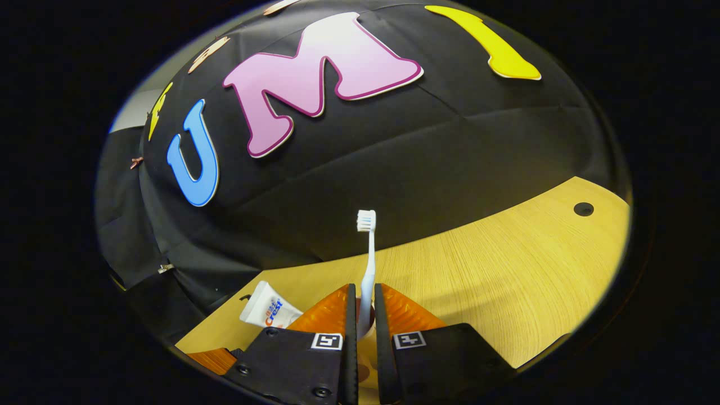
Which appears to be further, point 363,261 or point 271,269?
point 271,269

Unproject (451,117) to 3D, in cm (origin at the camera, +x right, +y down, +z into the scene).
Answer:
(14.3, -15.9, 22.3)

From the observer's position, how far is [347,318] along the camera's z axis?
87mm

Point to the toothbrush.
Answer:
[368, 264]

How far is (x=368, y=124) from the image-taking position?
25.4cm

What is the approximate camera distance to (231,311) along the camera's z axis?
1.132 feet

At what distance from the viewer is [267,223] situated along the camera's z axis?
0.408m

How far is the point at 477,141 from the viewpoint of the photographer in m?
0.231

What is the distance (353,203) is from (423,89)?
0.845 ft

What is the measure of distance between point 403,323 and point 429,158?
26.1 centimetres

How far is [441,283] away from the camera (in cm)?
21.0

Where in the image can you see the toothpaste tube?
[265,310]

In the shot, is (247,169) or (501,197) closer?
(501,197)

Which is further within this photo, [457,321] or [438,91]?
[438,91]

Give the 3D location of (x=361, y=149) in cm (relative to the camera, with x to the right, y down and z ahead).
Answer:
(0.3, -10.6, 27.6)

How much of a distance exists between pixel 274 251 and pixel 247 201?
7.73 inches

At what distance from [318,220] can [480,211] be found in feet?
1.084

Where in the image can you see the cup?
(367, 337)

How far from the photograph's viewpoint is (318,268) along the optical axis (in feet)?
1.487

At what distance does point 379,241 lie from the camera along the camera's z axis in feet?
1.242
